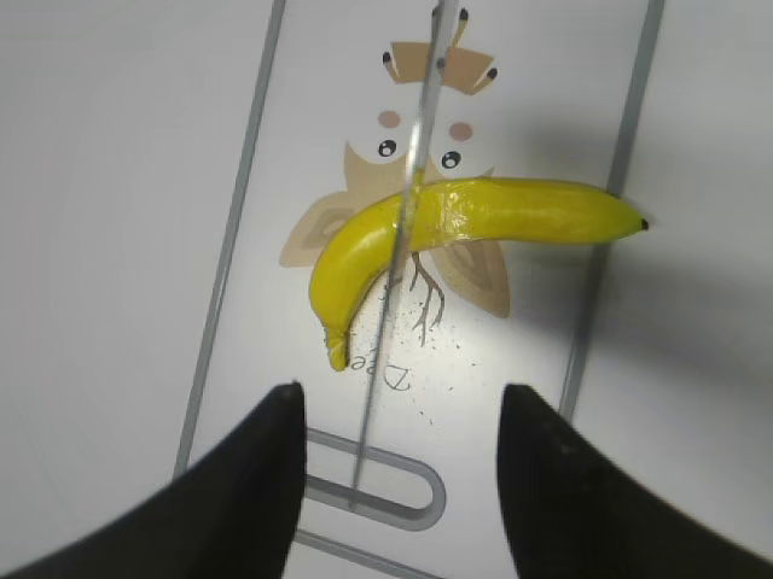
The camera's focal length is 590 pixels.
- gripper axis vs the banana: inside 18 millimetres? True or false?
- False
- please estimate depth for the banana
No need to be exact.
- Approx. 306 millimetres
